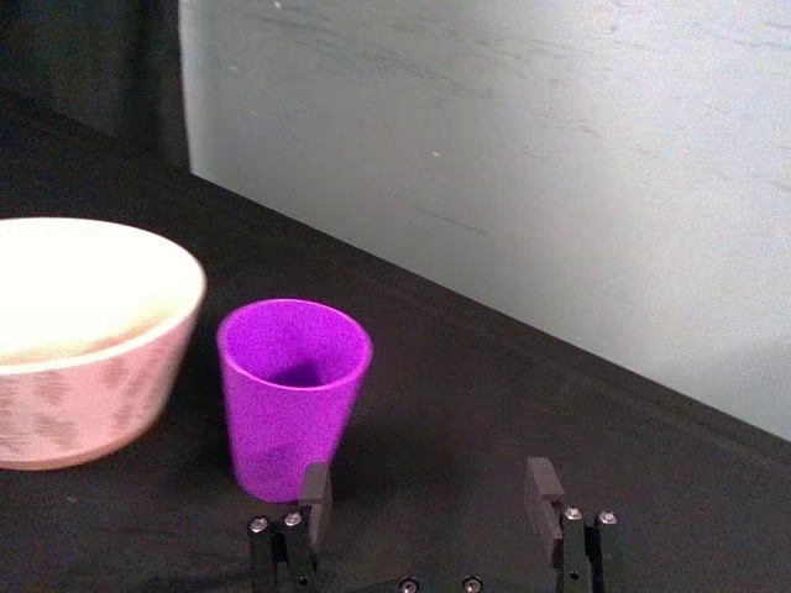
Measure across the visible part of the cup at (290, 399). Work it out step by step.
Real span: about 5.9 cm
Edge pixels: (225, 407), (357, 391)
Apparent span = sqrt((357 - 225)^2 + (407 - 391)^2) = 133 px
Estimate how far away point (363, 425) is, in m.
0.302
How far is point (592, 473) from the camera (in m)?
0.306
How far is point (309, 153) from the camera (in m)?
0.829
